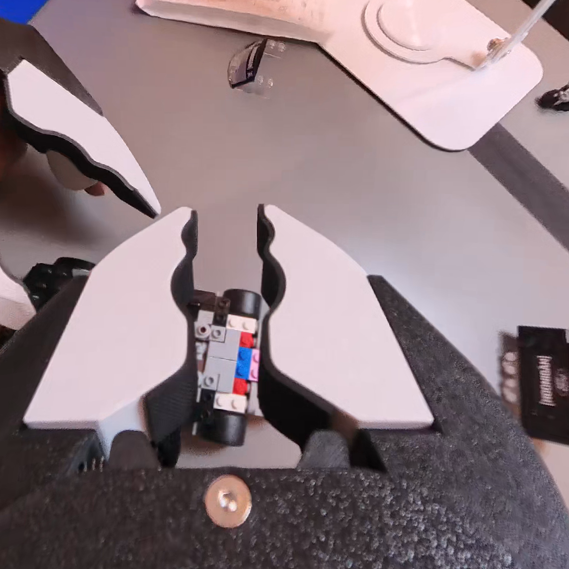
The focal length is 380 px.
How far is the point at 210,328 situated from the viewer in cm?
20.2

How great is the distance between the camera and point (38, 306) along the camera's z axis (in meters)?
0.178

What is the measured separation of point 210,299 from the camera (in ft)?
0.676

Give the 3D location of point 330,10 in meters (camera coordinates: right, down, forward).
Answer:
(0.038, -0.245, 0.317)

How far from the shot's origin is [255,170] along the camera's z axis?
0.873 feet

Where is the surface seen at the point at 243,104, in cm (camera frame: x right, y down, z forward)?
(-3.5, -14.2, 27.8)

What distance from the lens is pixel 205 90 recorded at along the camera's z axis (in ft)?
0.893

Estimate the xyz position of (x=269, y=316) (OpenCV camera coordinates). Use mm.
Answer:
(-5, 6, 86)

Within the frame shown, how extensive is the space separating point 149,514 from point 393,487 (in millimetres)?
32

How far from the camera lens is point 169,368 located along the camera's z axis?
0.071m

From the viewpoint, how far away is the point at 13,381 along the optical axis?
0.065m

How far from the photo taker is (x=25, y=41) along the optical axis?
143mm

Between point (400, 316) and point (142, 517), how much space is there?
0.062 metres

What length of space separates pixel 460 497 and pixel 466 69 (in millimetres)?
380

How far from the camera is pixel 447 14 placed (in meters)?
0.353
